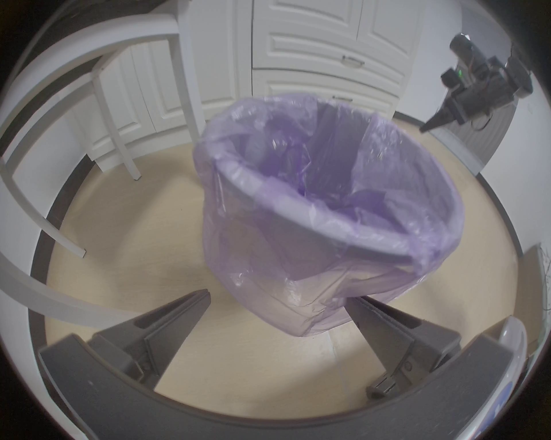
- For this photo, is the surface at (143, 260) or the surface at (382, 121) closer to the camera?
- the surface at (382, 121)
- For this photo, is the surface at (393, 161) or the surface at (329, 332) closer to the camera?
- the surface at (393, 161)
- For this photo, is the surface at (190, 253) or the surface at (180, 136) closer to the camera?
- the surface at (190, 253)
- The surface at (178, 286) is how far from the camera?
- 0.245 m
